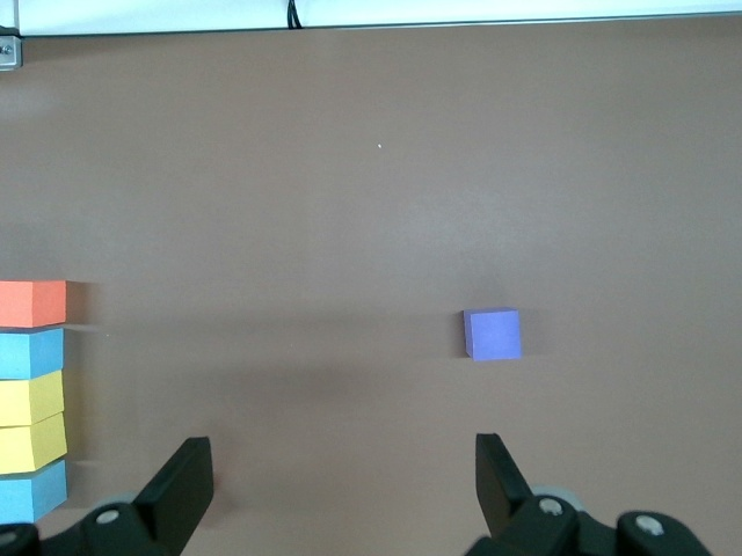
Would the purple cube at [493, 329] make it through a 0.09 m-wide passage? Write 1 for yes and 0 for no.
1

Give the 3D distance separating the yellow block at [35, 400] and the light blue block at [31, 353].
That's roughly 0.063 m.

